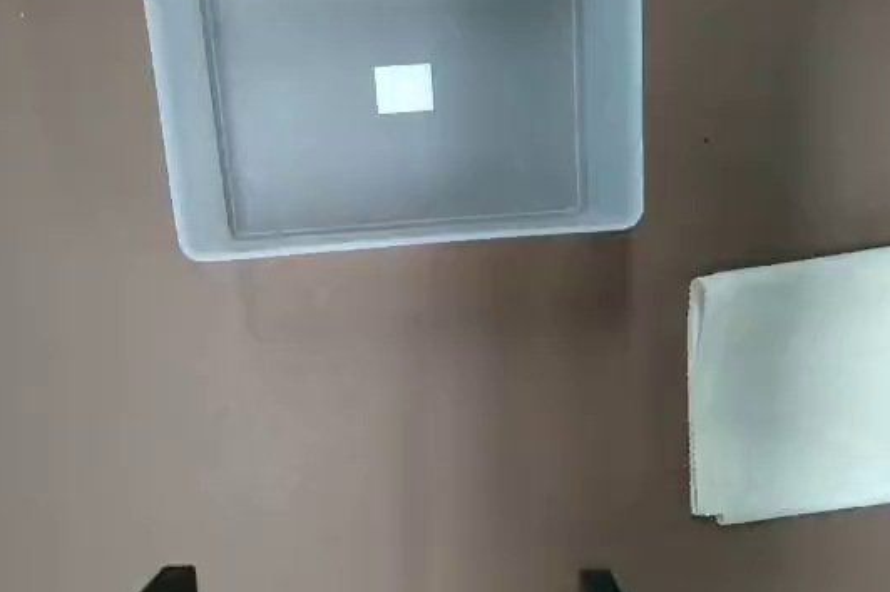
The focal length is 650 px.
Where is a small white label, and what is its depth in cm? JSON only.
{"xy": [402, 84], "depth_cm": 52.5}
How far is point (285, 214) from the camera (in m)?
0.542
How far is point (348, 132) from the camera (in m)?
0.530
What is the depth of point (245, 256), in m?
0.453
